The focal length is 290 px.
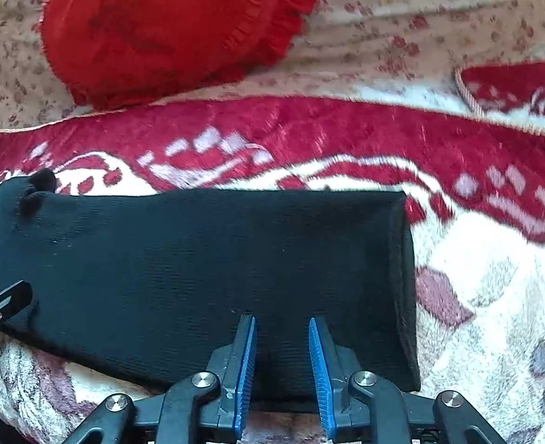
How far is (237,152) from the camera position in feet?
0.71

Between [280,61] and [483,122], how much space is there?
0.927 feet

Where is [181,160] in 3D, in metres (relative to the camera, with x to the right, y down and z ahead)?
(-0.075, -0.052, 0.224)

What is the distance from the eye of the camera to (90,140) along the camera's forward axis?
272mm

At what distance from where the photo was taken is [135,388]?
13.9 centimetres

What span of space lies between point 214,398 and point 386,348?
0.263ft

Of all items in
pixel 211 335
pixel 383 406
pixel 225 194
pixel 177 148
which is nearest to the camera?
pixel 383 406

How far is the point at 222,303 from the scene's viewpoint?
0.14m

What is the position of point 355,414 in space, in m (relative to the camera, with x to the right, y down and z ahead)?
(0.022, 0.051, 0.062)

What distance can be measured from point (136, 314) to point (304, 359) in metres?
0.10

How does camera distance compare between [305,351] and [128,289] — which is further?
[128,289]

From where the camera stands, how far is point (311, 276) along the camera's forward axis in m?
0.14

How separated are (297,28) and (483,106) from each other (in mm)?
268

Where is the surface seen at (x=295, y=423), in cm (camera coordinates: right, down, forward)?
(1.2, 10.6, 12.4)

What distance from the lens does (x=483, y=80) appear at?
29.5 centimetres

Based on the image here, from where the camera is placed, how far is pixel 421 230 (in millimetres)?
159

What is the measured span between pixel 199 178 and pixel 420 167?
16.3cm

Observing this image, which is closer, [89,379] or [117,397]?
[117,397]

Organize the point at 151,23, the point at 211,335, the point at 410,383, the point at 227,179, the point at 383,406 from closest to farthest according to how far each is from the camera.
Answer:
the point at 383,406 < the point at 410,383 < the point at 211,335 < the point at 227,179 < the point at 151,23

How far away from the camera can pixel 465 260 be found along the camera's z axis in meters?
0.15

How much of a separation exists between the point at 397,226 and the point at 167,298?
5.13 inches

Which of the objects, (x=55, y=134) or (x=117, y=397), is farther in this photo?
(x=55, y=134)

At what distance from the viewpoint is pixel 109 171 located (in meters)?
0.23
